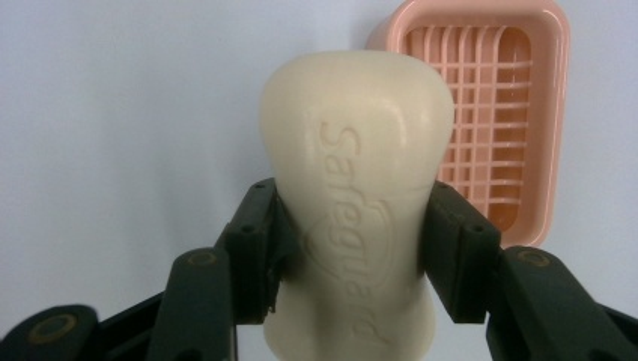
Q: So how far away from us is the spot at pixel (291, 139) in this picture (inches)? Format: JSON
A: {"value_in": 3.1}
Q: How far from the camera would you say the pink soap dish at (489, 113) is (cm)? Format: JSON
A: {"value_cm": 16.0}
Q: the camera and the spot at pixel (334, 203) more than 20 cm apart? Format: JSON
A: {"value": false}
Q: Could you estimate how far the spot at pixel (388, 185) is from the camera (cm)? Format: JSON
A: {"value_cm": 7.9}
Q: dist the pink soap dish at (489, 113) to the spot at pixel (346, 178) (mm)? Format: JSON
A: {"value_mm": 117}
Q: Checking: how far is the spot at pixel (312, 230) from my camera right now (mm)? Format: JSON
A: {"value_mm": 83}
